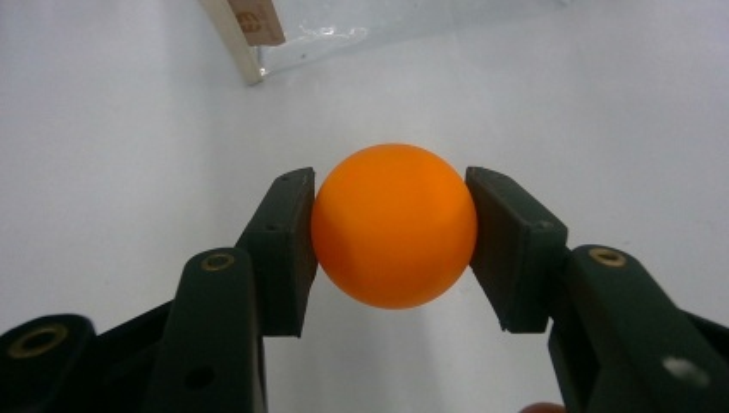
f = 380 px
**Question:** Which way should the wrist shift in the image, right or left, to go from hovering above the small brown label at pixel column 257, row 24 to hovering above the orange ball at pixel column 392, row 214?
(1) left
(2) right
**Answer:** (2)

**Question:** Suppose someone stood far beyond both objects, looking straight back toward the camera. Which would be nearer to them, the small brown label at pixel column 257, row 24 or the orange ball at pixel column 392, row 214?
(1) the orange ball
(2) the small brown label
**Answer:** (2)

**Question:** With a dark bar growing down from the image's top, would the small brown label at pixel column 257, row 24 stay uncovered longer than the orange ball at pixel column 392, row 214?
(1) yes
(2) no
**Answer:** (2)

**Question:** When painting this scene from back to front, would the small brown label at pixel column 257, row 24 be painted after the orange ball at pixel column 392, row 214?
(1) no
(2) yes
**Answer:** (1)

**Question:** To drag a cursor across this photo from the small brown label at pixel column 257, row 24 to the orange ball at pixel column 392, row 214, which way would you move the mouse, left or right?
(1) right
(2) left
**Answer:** (1)

